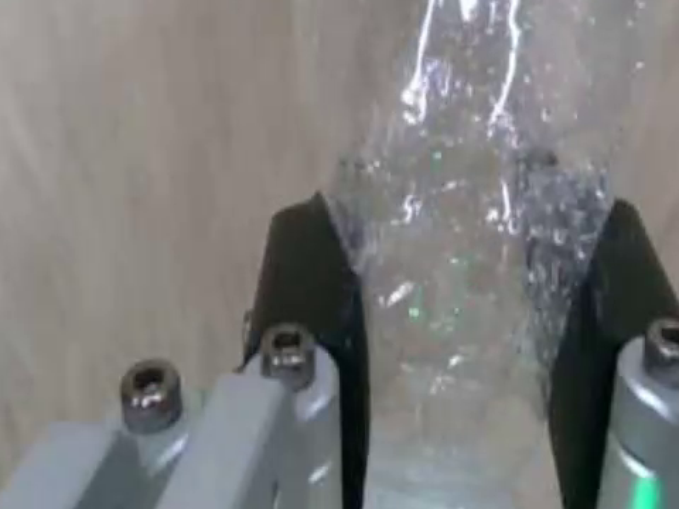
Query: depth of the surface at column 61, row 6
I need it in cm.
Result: I'd say 26.6 centimeters.
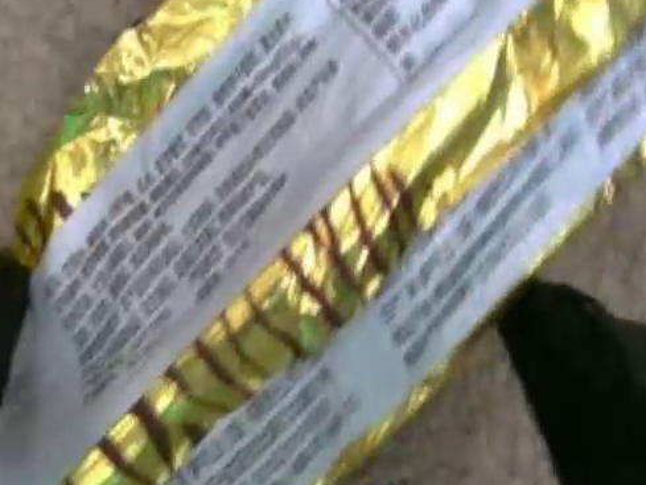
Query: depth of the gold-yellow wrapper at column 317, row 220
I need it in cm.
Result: I'd say 11.3 centimeters.
